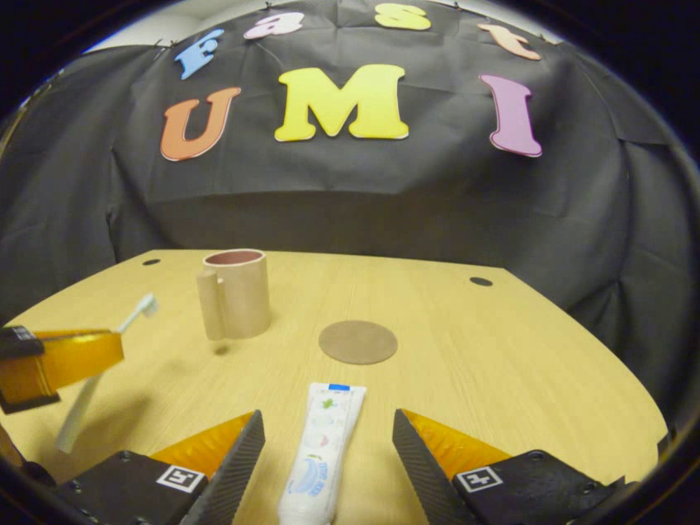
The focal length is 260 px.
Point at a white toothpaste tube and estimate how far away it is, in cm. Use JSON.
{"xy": [319, 459], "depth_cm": 13.8}
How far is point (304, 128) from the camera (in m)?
0.580
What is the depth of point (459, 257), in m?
0.637
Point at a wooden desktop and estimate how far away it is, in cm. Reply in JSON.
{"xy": [503, 380], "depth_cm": 22.6}
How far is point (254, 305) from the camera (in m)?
0.301
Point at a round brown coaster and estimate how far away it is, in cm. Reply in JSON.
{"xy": [358, 342], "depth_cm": 30.2}
